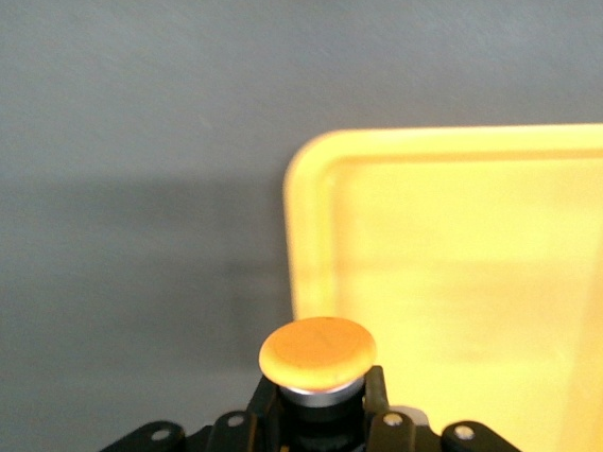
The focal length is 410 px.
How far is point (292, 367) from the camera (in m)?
0.128
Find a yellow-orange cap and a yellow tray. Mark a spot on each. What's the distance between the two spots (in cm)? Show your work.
Yellow-orange cap: at (314, 353), depth: about 13.3 cm
Yellow tray: at (503, 258), depth: about 28.7 cm
Gap across the image: about 12.5 cm
Depth gap = 28.7 - 13.3 = 15.4 cm
Total distance = sqrt(gap across the image^2 + depth gap^2) = sqrt(12.5^2 + 15.4^2) = 19.8 cm
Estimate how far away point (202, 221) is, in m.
0.278
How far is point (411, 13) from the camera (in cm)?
23.5
